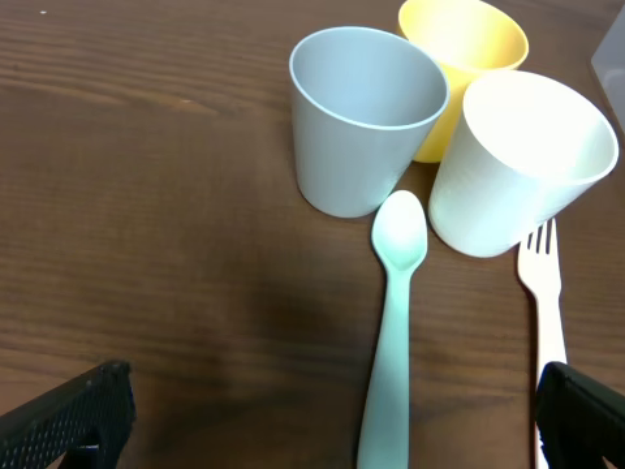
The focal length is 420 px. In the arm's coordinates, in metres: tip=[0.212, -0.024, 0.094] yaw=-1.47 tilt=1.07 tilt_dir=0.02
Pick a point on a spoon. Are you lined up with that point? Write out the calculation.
Spoon: at (399, 228)
Spot straight below the gripper: (288, 451)
Offset right in the image ≈ 0.057 m
Offset up in the image ≈ 0.116 m
Image right, in the arm's axes = (cos(yaw), sin(yaw)) = (cos(-1.47), sin(-1.47)) = (0.101, -0.995)
Image up, in the arm's axes = (-sin(yaw), cos(yaw)) = (0.995, 0.101)
Move = offset right * image right + offset up * image up = 0.057 * (0.101, -0.995) + 0.116 * (0.995, 0.101) = (0.121, -0.045) m
Target = tip + move = (0.212, -0.024) + (0.121, -0.045) = (0.333, -0.069) m
Distance to move = sqrt(0.121^2 + (-0.045)^2) = 0.129 m
Lined up (within 0.02 m)? 0.129 >= 0.02, so no
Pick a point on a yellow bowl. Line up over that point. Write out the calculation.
Yellow bowl: at (462, 30)
Spot straight below the gripper: (288, 451)
Offset right in the image ≈ 0.092 m
Offset up in the image ≈ 0.229 m
Image right, in the arm's axes = (cos(yaw), sin(yaw)) = (cos(-1.47), sin(-1.47)) = (0.101, -0.995)
Image up, in the arm's axes = (-sin(yaw), cos(yaw)) = (0.995, 0.101)
Move = offset right * image right + offset up * image up = 0.092 * (0.101, -0.995) + 0.229 * (0.995, 0.101) = (0.237, -0.068) m
Target = tip + move = (0.212, -0.024) + (0.237, -0.068) = (0.449, -0.092) m
Distance to move = sqrt(0.237^2 + (-0.068)^2) = 0.247 m
Lined up before moving (within 0.02 m)? 0.247 >= 0.02, so no
